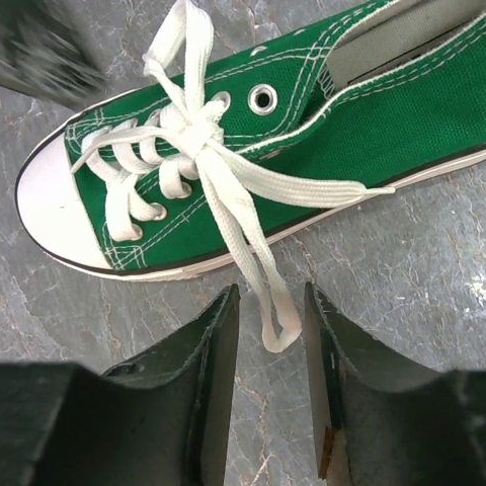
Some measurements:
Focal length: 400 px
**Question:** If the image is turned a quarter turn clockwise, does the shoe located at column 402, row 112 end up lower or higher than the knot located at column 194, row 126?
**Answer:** lower

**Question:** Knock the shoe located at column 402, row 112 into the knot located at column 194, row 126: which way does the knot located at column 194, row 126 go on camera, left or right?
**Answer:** left

